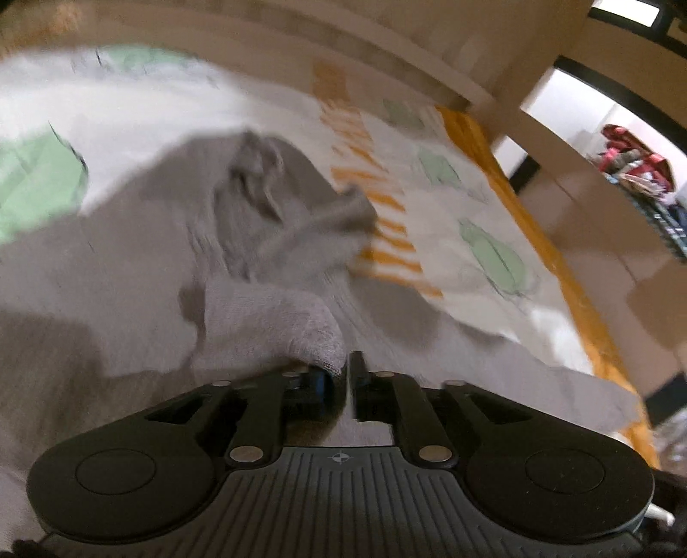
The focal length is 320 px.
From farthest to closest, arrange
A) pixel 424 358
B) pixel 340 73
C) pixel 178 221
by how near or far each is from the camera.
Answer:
pixel 340 73 → pixel 424 358 → pixel 178 221

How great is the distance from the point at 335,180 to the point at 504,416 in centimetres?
35.5

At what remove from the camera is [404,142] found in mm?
605

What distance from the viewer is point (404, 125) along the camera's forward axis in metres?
0.684

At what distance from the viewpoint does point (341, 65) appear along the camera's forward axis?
2.414 feet

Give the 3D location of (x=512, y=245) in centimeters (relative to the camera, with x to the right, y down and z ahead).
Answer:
(29.6, -7.3, 49.1)

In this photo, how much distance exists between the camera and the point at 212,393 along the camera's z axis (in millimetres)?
85

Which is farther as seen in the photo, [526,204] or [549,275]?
[526,204]

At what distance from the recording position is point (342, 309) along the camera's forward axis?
24.3 centimetres

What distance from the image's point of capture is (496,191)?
0.637 m

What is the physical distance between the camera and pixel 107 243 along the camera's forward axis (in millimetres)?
175

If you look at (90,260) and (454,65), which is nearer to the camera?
(90,260)

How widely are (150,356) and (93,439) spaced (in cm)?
10.9

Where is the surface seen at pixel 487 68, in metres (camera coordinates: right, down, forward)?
(0.489, -0.727, 0.795)

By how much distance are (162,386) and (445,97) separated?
1081mm

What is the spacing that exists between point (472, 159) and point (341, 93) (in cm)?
36.7

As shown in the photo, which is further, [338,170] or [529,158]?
[529,158]

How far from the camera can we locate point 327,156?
413 millimetres

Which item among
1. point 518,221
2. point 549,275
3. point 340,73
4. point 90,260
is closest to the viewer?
point 90,260

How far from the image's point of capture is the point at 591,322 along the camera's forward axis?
450mm

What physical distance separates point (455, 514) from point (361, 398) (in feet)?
0.190

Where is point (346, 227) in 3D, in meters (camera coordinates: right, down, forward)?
(0.005, -0.051, 0.268)

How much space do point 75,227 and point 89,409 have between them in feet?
0.440
